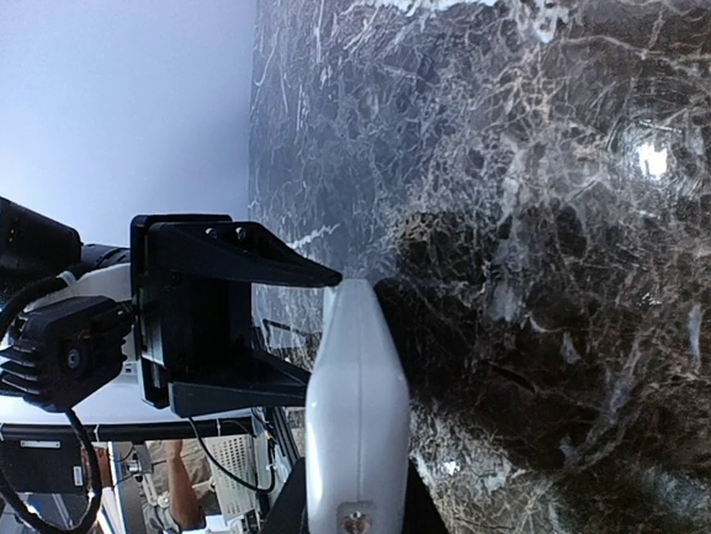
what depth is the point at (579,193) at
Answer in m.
Approximately 0.077 meters
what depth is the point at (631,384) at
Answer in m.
Approximately 0.066 meters
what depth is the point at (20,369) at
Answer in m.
Approximately 0.111 meters
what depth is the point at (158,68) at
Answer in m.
Approximately 0.654 meters
